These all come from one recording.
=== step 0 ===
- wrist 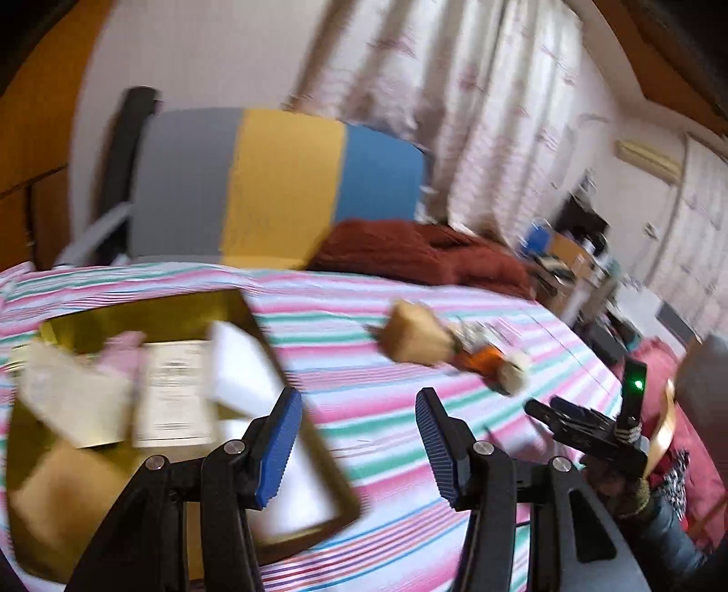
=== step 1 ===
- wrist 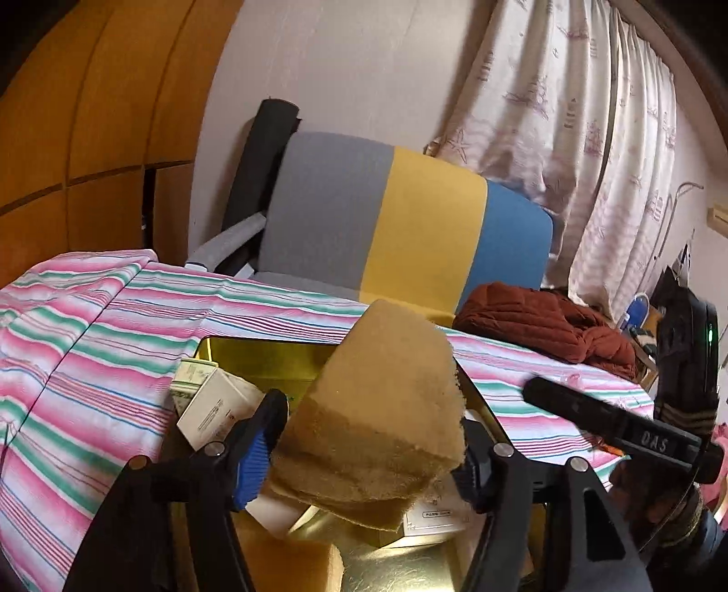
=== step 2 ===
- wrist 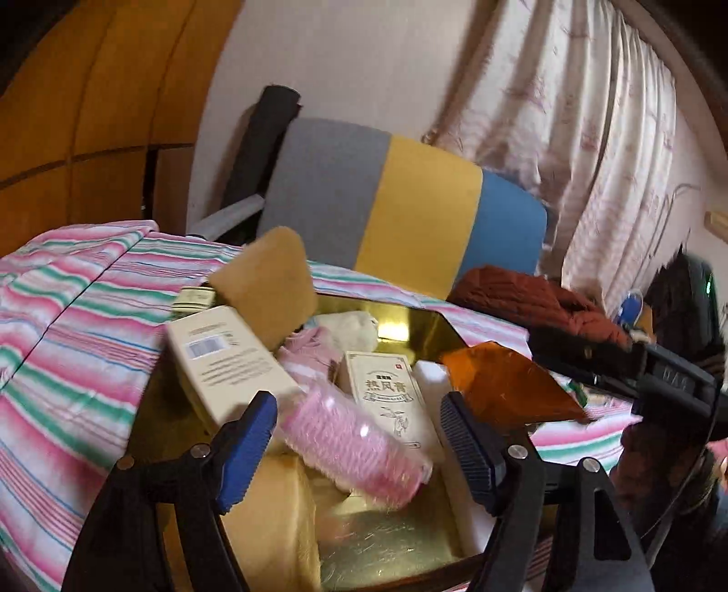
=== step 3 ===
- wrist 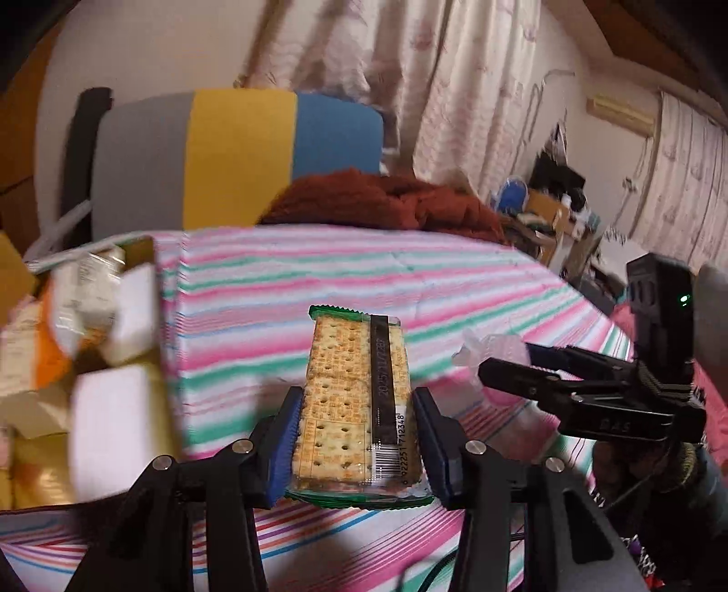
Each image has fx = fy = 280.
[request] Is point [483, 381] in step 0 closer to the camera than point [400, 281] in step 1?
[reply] Yes
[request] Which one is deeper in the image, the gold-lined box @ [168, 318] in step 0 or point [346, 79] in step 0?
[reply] point [346, 79] in step 0
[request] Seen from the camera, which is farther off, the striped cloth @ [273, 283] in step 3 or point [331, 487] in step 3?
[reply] striped cloth @ [273, 283] in step 3
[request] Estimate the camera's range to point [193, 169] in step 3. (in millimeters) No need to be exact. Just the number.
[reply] 705
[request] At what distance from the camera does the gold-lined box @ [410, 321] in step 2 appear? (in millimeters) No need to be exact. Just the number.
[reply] 319
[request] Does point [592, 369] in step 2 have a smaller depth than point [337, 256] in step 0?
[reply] Yes
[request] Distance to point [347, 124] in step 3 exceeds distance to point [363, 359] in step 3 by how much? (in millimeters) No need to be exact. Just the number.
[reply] 760
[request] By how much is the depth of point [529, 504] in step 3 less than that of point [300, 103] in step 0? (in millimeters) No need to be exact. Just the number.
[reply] 811
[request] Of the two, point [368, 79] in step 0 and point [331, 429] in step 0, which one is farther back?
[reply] point [368, 79] in step 0
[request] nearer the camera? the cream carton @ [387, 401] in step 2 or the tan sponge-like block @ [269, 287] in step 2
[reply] cream carton
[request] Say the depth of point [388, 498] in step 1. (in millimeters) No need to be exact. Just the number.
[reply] 89
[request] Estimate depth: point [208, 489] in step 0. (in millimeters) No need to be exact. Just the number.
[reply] 54
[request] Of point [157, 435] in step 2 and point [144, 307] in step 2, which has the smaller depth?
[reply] point [157, 435] in step 2
